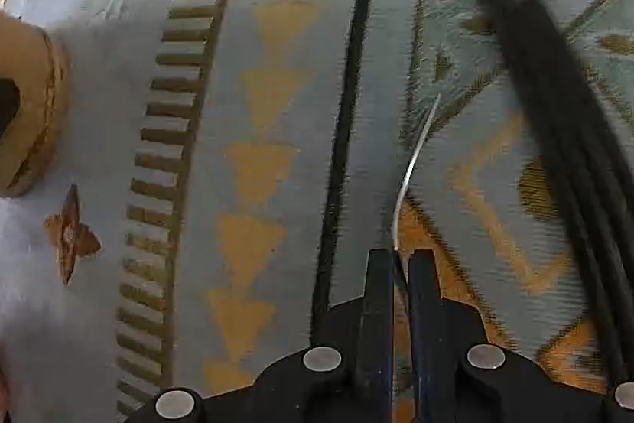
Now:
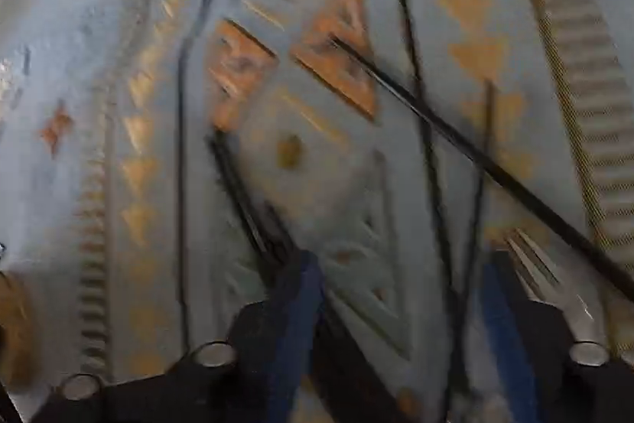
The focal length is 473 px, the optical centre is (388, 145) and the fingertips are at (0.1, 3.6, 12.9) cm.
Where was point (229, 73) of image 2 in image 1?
out of view
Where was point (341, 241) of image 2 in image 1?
[610, 25]
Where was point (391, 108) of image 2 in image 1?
out of view
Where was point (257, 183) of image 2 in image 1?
out of view
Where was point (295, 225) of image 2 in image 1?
out of view
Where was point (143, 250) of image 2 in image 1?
out of view
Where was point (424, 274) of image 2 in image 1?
out of view
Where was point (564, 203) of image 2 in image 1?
out of view
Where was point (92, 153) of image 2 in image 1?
out of view
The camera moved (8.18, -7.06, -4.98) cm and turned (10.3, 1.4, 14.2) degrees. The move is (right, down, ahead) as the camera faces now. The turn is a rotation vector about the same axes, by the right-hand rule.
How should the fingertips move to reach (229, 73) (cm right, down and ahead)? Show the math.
In image 1: out of view, so can't triangulate
Depth by eye ≈ 23.9 cm
Right of the camera ≈ -8.5 cm
Down from the camera ≈ -3.9 cm
From the fingertips = (right, down, depth) − fingertips = (-8.5, -3.9, 23.9) − (0.1, 3.6, 12.9) = (-8.6, -7.5, 11.0) cm
Is that point where the fingertips would close? no
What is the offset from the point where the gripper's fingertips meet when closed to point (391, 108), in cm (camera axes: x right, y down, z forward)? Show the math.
In image 1: out of view, so can't triangulate
Depth by eye ≈ 20.7 cm
Right of the camera = (x − centre x) × depth ÷ focal length = (391 − 388) × 20.7 ÷ 473 = 0.1 cm
Down from the camera = (y − centre y) × depth ÷ focal length = (108 − 145) × 20.7 ÷ 473 = -1.6 cm
From the fingertips = (right, down, depth) − fingertips = (0.1, -1.6, 20.7) − (0.1, 3.6, 12.9) = (0.0, -5.2, 7.8) cm
Is that point where the fingertips would close? no
